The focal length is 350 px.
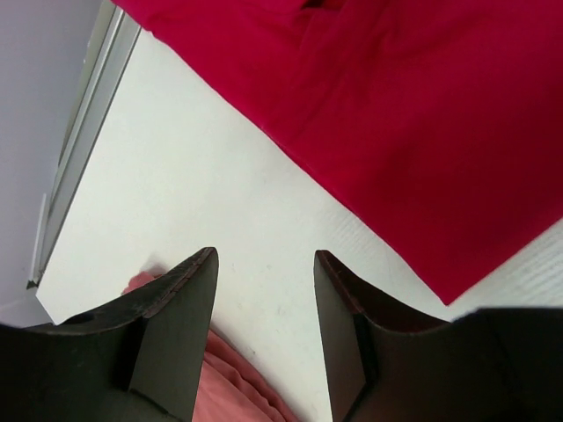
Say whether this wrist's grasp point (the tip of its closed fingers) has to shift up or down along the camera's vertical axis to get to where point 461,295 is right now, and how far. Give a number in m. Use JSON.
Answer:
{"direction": "down", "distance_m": 0.033}

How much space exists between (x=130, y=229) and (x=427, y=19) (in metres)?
0.337

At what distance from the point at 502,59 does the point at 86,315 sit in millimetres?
221

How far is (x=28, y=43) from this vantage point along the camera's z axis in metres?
0.329

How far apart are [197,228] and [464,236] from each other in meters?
0.226

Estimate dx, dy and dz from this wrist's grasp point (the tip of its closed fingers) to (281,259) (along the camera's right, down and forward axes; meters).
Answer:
(0.008, 0.020, 0.140)

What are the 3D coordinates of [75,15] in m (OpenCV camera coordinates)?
(-0.202, -0.201, 0.339)

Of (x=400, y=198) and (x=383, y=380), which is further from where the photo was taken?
(x=400, y=198)

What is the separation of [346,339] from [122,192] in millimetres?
351

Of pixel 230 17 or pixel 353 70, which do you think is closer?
pixel 353 70

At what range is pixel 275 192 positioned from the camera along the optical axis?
27.9 centimetres

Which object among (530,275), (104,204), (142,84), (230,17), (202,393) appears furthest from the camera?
(104,204)

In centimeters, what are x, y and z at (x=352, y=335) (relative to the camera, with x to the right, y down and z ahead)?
(1.7, 2.7, 7.8)

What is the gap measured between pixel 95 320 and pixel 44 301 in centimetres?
56.4

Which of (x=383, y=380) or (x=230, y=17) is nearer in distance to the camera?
(x=383, y=380)

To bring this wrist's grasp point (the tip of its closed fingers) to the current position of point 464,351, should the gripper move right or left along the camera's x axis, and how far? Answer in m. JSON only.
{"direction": "right", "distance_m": 0.027}

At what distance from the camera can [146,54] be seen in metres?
0.318

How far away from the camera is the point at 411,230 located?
22.4 centimetres

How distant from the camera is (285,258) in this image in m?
0.287

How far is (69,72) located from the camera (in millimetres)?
373

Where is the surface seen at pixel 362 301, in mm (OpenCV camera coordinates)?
(22, 22, 87)

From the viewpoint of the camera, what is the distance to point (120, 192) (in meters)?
0.377

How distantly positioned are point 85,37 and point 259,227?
0.281m

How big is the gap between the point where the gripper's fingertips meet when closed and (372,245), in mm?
123

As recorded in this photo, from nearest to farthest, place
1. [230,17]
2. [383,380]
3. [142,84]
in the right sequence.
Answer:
[383,380] → [230,17] → [142,84]

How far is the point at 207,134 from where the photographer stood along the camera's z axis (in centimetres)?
30.1

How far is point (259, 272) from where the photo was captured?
11.95 inches
